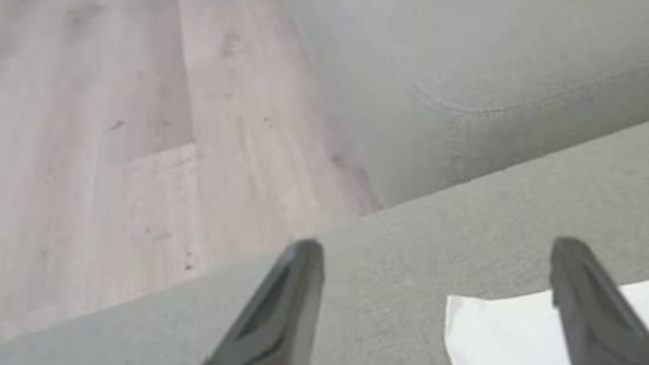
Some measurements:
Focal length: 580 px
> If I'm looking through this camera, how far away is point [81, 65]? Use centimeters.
I'd say 151.8 centimeters.
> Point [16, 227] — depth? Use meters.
Estimated at 1.088 meters.
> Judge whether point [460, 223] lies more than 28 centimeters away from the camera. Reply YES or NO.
YES
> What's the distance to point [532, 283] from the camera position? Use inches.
Its depth is about 11.9 inches.
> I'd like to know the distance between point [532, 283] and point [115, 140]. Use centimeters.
About 107.5 centimeters apart.
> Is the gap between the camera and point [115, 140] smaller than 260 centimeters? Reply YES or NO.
YES
